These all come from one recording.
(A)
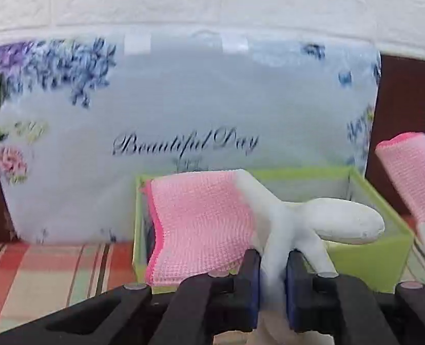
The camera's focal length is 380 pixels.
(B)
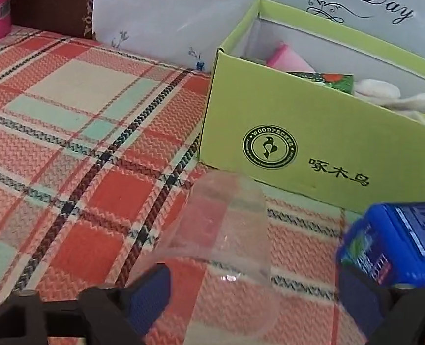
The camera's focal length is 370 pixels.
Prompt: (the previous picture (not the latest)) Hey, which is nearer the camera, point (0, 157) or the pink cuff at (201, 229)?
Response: In the comparison between point (0, 157) and the pink cuff at (201, 229), the closer to the camera is the pink cuff at (201, 229).

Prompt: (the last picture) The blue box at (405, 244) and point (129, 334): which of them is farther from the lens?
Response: When the blue box at (405, 244) and point (129, 334) are compared by camera distance, the farther is the blue box at (405, 244).

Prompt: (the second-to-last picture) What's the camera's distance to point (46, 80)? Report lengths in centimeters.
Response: The camera is separated from point (46, 80) by 39.6 cm.

